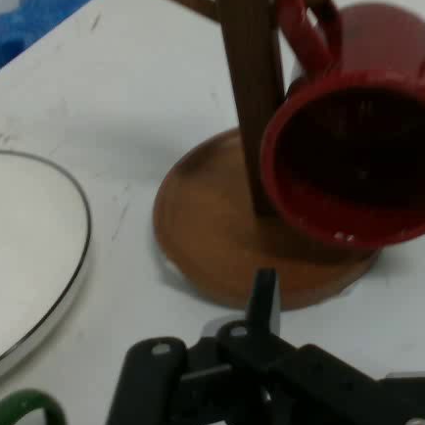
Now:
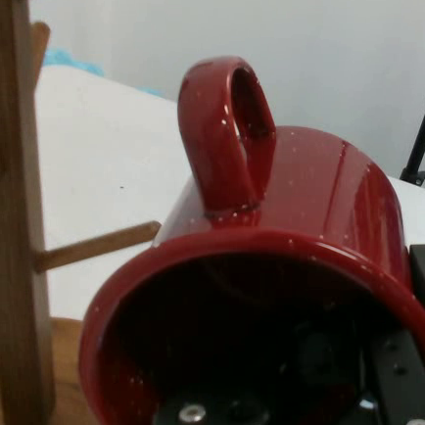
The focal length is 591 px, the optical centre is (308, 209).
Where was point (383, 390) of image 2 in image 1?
on the gripper
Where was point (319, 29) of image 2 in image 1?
out of view
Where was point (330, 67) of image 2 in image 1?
out of view
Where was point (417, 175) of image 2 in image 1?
out of view
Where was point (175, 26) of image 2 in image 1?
out of view
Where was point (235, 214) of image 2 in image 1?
moved
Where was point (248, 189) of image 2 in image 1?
moved
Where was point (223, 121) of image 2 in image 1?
moved
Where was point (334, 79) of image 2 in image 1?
out of view
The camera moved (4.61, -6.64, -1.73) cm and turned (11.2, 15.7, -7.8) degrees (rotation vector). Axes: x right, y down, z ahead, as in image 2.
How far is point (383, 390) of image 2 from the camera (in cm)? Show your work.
In image 1: it moves with the camera, so can't triangulate
Estimated depth ≈ 10.5 cm
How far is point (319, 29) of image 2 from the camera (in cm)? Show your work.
In image 1: out of view, so can't triangulate
Estimated depth ≈ 102.5 cm
